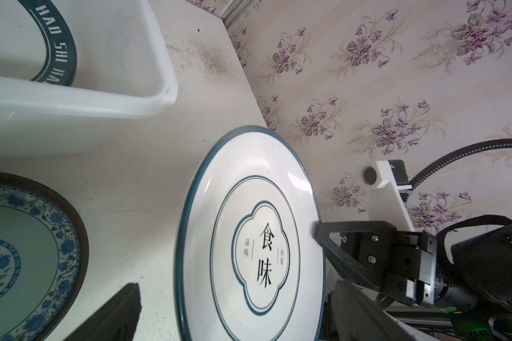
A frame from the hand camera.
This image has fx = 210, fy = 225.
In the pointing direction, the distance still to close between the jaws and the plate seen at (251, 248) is 0.061 metres.
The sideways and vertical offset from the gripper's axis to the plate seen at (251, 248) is 0.009 metres to the right and 0.037 metres down.
